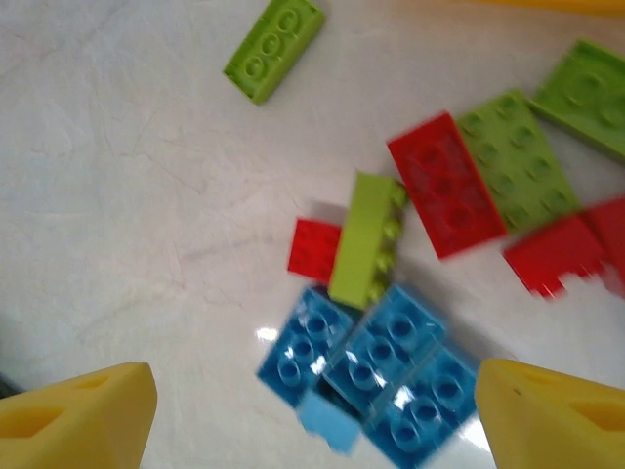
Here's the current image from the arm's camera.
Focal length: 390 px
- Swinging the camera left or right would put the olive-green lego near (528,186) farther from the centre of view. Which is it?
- left
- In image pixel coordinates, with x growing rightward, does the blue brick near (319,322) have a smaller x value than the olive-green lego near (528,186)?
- yes
